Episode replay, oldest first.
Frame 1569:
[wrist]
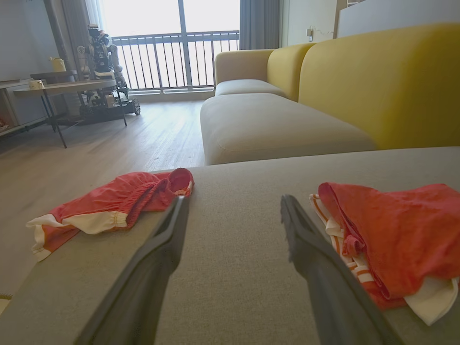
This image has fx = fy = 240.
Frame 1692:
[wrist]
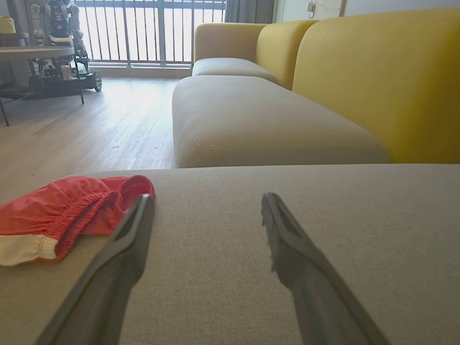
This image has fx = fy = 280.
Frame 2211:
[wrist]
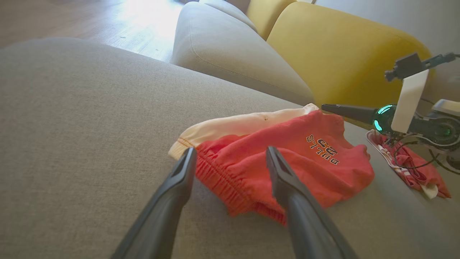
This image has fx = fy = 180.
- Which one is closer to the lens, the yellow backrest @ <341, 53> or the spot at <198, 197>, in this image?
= spot at <198, 197>
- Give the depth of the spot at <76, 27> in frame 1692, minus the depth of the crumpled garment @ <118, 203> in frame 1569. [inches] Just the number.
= 81.5
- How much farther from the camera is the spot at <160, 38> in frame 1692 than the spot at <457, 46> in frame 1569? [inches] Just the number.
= 115.6
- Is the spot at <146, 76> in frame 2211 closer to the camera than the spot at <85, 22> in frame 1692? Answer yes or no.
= Yes
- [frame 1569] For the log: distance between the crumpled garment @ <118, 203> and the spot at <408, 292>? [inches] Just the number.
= 14.7
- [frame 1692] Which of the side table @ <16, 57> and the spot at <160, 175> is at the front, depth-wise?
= spot at <160, 175>
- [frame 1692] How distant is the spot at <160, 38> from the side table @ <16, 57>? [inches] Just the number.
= 88.2
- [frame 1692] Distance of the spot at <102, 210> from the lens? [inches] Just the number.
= 12.5
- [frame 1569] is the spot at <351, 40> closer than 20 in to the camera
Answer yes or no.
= No
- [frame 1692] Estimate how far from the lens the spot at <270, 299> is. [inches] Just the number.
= 10.0
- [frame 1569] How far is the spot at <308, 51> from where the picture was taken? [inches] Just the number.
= 59.2
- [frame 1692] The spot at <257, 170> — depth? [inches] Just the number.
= 19.0
